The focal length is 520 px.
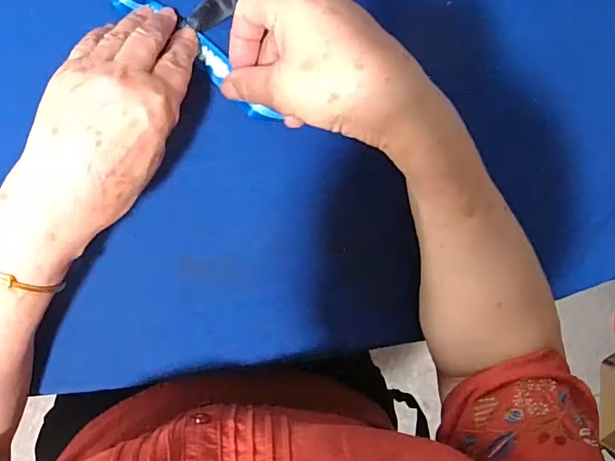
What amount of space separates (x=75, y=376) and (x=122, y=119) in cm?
19.6

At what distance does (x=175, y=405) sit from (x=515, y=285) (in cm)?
28.0

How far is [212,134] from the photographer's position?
1.118 feet

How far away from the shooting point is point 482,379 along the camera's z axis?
13.00 inches

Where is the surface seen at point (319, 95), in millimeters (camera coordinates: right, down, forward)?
(8, -70, 267)

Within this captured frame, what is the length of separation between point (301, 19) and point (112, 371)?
0.264 m

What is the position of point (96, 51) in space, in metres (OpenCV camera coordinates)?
(-0.117, -0.104, 0.269)

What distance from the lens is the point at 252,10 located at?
294mm

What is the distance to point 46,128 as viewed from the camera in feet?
0.814

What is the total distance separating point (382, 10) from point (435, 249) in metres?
0.180

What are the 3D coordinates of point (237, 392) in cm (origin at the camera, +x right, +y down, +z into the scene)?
(-5.5, 13.8, 43.1)

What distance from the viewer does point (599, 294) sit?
1.364 m

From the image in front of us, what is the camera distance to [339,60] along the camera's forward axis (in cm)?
25.9

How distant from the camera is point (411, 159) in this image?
27.5 cm

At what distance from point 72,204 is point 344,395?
315 mm

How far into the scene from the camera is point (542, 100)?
1.307 ft

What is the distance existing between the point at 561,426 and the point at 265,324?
214mm

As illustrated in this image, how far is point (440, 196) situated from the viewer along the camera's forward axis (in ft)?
0.936
